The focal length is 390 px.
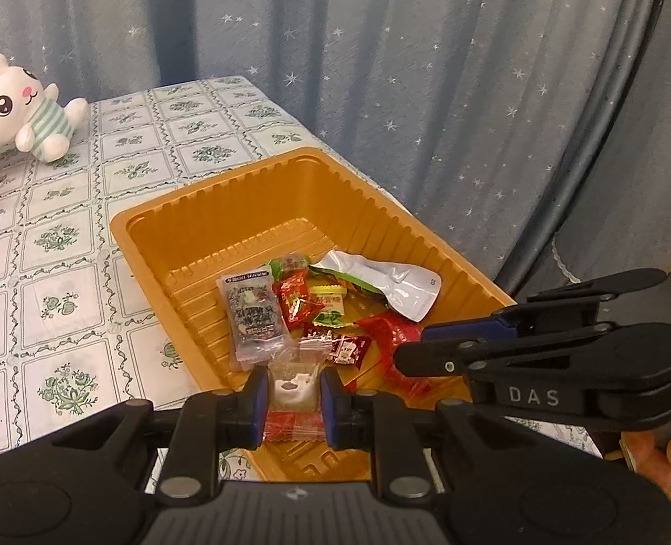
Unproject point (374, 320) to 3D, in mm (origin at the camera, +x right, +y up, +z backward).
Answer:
(30, -36, -296)

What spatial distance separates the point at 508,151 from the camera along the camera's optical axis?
41.33 inches

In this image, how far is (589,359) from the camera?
4.33 inches

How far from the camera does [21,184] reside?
37.9 cm

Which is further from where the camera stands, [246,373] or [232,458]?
[246,373]

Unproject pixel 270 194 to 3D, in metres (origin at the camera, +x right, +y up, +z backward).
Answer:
(-0.061, 0.074, -0.365)

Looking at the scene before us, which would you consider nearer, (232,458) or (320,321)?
(232,458)

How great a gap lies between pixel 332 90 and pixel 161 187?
535 millimetres

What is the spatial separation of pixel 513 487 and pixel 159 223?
310mm

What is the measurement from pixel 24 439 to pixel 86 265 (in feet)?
0.575

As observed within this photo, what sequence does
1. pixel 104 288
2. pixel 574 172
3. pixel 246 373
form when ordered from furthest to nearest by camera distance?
pixel 574 172 > pixel 104 288 > pixel 246 373

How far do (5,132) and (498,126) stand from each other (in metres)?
1.126

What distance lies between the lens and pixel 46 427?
21.1 cm

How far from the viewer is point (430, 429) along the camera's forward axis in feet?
0.296

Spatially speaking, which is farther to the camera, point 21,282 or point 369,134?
point 369,134

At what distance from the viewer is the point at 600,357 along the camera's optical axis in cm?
10.9

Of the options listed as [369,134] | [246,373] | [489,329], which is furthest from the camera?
[369,134]

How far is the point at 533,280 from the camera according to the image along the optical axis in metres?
1.220

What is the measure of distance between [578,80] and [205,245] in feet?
3.434

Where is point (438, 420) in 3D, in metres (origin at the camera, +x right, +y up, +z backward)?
(0.026, -0.037, -0.091)

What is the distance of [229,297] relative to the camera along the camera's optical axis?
0.967 feet

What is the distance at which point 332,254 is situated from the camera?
0.347 meters

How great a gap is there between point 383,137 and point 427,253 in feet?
2.133
